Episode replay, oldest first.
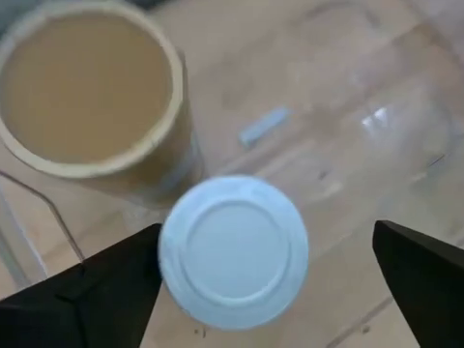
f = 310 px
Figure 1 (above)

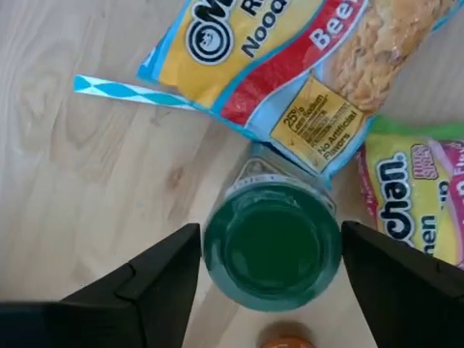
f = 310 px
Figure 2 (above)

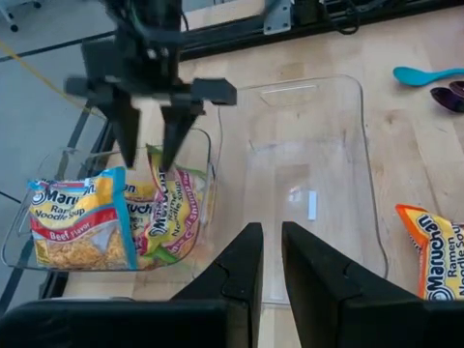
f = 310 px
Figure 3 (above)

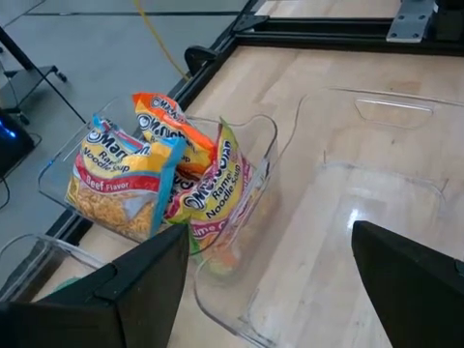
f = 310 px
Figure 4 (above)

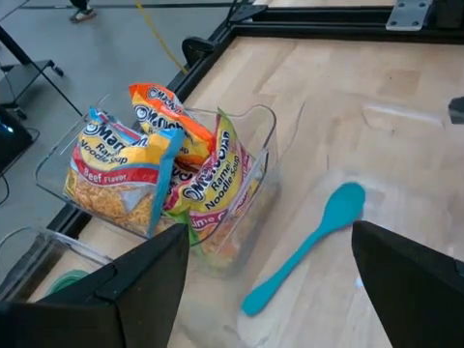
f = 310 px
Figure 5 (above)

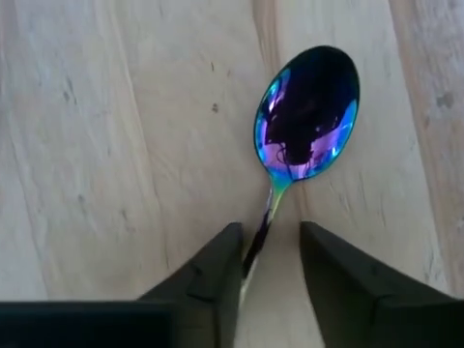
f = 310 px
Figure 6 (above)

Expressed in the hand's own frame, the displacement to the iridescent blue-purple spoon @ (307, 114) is 11 mm right, 40 mm up and 2 mm forward.
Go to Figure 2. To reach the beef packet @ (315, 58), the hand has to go right.
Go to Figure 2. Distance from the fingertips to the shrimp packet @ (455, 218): 100 mm.
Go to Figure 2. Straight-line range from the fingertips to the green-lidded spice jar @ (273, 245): 21 mm.
